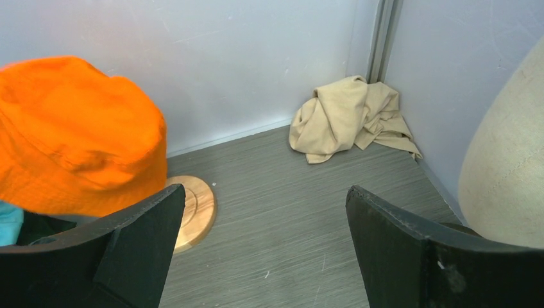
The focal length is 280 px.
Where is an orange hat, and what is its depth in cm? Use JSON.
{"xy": [84, 125], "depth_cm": 30.4}
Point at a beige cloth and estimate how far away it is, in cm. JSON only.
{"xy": [350, 115], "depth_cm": 52.7}
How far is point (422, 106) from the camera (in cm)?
51.7
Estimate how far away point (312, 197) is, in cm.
51.6
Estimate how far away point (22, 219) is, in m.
0.413
